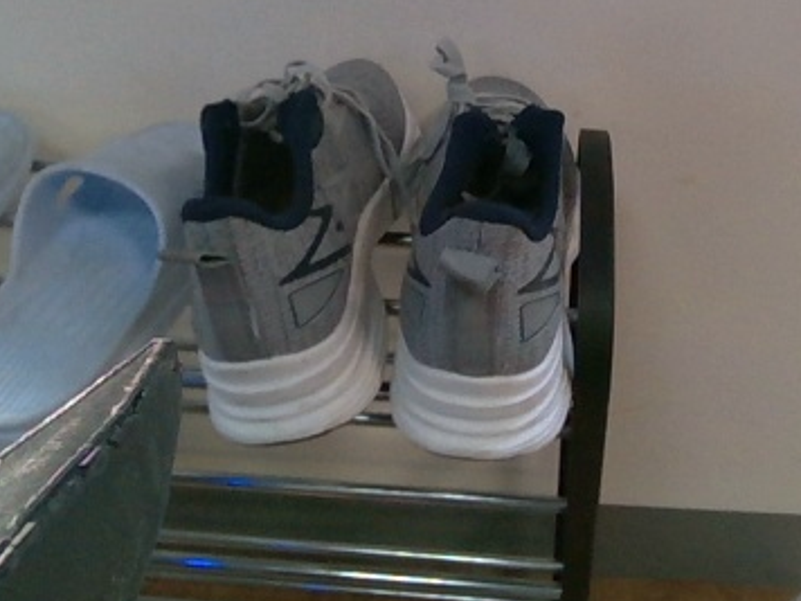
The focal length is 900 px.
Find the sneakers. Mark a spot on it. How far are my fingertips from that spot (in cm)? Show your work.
Where the fingertips would meet: pixel (552, 374), depth ≈ 10.0 cm
Sneakers: pixel (291, 255), depth ≈ 39.3 cm
Ahead = object depth − fingertip depth = 39.3 − 10.0 = 29.3 cm
Right of the fingertips ≈ -9.1 cm
Down from the fingertips ≈ 1.4 cm
Distance = √(ahead² + right² + down²) = √(29.3² + (-9.1)² + 1.4²) = 30.7 cm
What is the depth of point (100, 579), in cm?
8.1
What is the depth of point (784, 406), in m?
0.713
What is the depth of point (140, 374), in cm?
8.9
